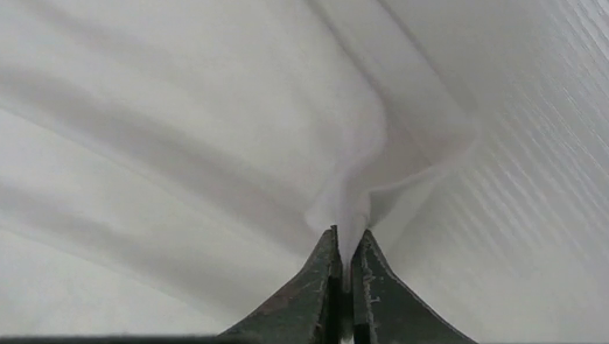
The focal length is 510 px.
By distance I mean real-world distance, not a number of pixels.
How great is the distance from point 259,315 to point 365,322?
0.059ft

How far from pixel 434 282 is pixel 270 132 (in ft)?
0.275

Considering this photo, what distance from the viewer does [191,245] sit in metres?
0.224

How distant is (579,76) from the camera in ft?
0.478

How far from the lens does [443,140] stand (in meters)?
0.169

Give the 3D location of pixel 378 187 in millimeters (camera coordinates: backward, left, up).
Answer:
(-181, -27, -5)

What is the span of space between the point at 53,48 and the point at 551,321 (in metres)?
0.226

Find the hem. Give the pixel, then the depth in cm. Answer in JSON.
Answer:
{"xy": [393, 160], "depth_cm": 17.7}

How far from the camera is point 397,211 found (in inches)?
7.14

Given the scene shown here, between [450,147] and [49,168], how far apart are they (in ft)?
0.599

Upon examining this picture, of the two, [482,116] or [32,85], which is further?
[32,85]

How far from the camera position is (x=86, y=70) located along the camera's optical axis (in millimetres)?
220

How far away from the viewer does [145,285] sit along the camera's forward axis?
241 millimetres

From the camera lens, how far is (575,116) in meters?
0.149

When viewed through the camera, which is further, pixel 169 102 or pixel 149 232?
pixel 149 232

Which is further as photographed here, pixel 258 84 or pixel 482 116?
pixel 258 84

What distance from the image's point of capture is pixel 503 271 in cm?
17.2

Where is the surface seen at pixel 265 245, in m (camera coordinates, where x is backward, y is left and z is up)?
(-0.209, 0.015, -0.030)
